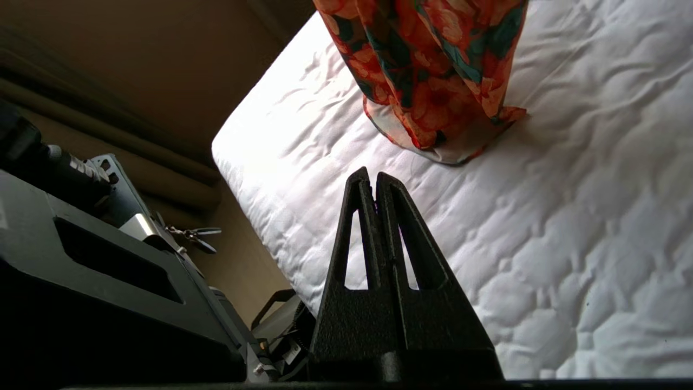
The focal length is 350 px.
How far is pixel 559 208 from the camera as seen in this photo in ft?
1.557

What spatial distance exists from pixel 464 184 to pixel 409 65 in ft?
0.658

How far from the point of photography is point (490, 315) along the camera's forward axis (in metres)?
0.471

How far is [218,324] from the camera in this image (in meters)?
0.399

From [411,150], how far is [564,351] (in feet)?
1.190

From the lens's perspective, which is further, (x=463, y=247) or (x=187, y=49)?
(x=187, y=49)

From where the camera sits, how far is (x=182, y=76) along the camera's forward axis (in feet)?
4.756

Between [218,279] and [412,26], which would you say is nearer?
[412,26]

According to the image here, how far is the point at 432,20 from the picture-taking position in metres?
0.362

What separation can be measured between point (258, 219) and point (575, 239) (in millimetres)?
567

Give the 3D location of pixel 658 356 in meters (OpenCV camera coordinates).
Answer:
(0.344, 0.177, 0.381)

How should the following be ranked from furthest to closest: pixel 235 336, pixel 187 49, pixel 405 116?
pixel 187 49
pixel 405 116
pixel 235 336

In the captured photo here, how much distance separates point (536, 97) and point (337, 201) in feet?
1.205

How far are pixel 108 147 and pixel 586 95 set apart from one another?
1.427 m

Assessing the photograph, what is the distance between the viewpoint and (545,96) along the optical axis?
0.531 meters

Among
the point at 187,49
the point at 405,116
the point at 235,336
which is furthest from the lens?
the point at 187,49

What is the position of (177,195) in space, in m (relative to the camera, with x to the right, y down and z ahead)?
(-0.742, -0.007, 1.500)

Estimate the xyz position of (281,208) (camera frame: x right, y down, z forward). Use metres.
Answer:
(-0.136, 0.023, 0.704)

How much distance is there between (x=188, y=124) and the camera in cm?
154.3

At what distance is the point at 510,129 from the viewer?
21.19 inches

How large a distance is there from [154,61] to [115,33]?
0.497 ft

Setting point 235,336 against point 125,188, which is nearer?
point 235,336

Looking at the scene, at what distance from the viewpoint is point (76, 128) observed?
1.165 meters
